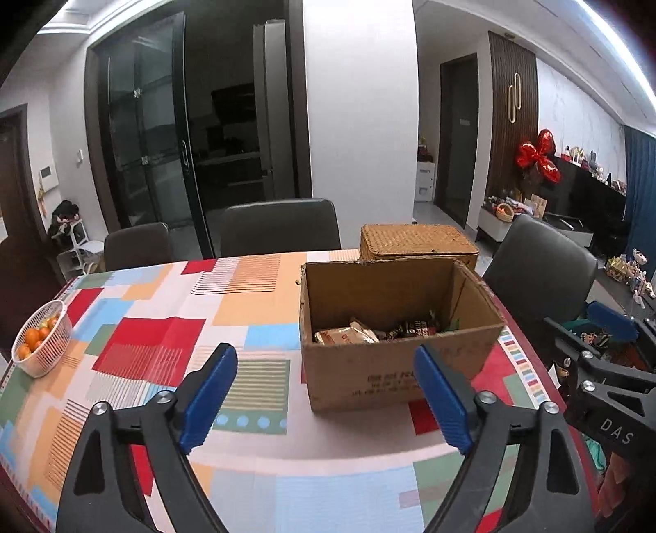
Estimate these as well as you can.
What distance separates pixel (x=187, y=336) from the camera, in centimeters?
around 43.1 centimeters
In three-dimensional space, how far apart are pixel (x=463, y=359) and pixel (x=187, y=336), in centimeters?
around 46.6 centimeters
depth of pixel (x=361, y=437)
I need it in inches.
around 10.9 inches
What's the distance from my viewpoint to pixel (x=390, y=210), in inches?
around 55.6 inches
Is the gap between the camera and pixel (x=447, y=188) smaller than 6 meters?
yes
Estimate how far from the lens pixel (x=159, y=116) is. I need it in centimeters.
around 107.0 centimeters
